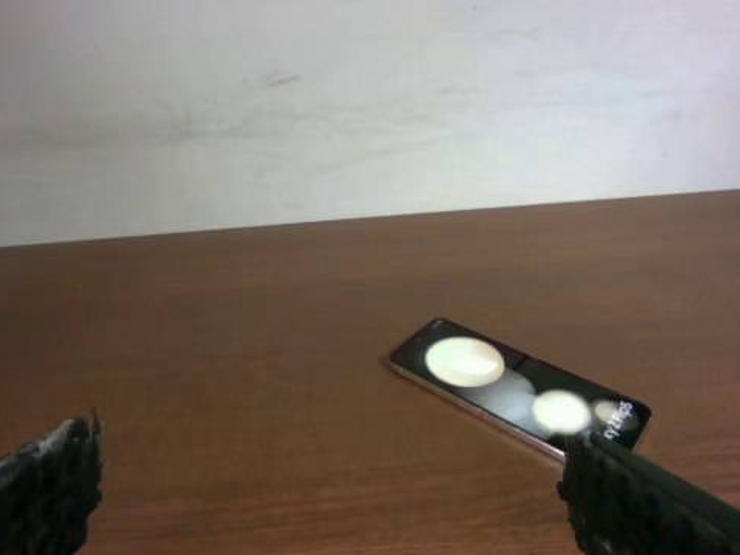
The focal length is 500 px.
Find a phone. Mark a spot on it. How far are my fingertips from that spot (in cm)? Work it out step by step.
Where the fingertips would meet: pixel (336, 455), depth ~ 9.5 cm
Phone: pixel (511, 387), depth ~ 34.2 cm
Ahead = object depth - fingertip depth = 34.2 - 9.5 = 24.7 cm
Right of the fingertips ~ 11.7 cm
Down from the fingertips ~ 4.1 cm
Total distance = sqrt(ahead**2 + right**2 + down**2) = sqrt(24.7**2 + 11.7**2 + 4.1**2) = 27.6 cm
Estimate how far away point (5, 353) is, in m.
0.428
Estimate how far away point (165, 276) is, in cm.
52.9
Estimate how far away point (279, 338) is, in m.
0.420
